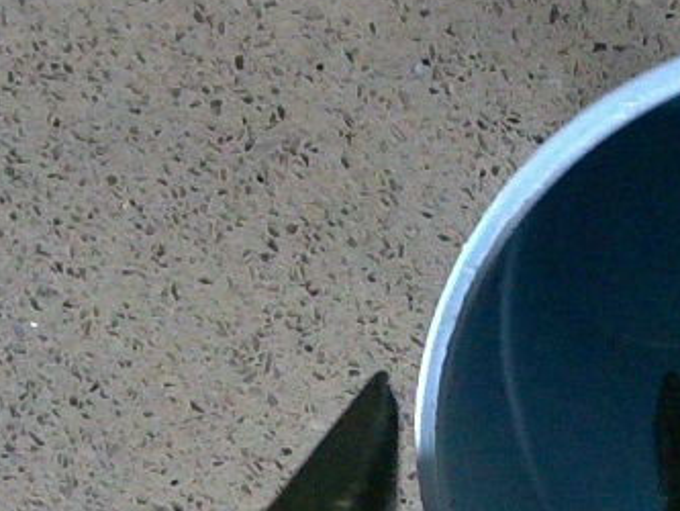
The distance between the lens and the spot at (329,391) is 19 centimeters.
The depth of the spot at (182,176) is 19 centimeters.
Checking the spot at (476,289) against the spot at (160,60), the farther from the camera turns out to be the spot at (160,60).
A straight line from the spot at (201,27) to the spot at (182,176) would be 3 centimeters long.
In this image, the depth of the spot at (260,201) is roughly 19 centimeters.
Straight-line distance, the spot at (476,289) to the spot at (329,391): 12 centimeters.
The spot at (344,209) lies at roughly 19 centimeters from the camera.
